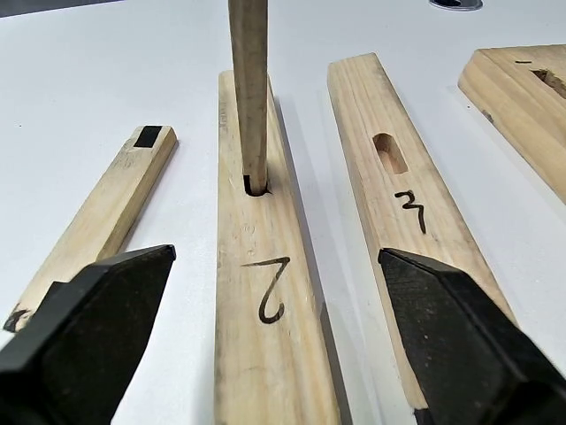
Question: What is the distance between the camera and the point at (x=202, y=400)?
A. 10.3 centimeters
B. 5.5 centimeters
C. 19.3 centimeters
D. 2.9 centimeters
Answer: A

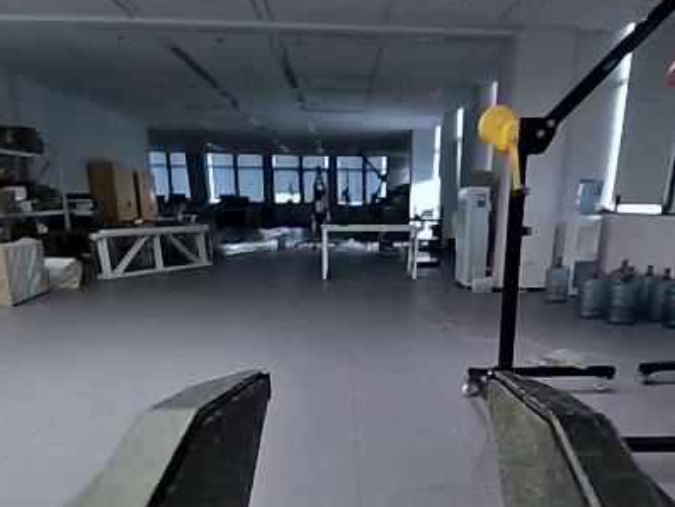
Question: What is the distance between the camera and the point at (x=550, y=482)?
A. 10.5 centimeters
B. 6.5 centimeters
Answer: B

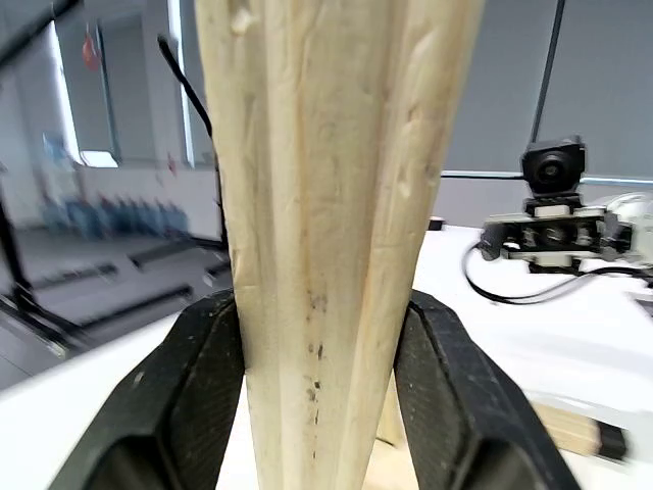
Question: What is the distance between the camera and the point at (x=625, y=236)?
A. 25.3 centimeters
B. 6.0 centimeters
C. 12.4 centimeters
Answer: A

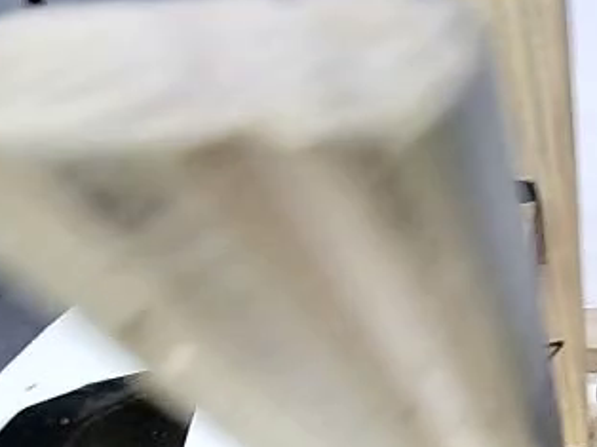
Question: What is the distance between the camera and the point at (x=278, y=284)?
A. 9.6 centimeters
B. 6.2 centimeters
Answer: B

